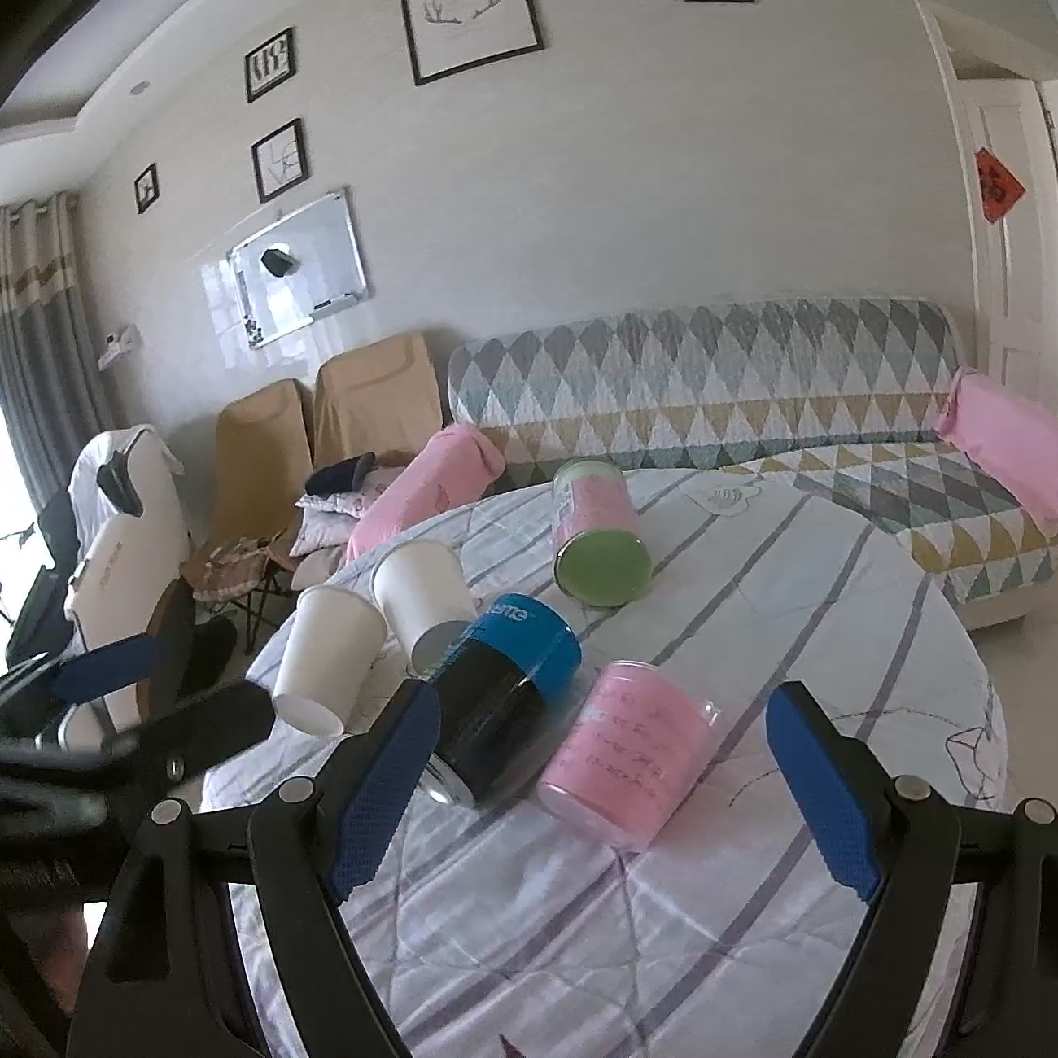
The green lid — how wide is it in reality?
~65 mm
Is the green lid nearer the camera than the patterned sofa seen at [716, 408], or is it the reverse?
the green lid
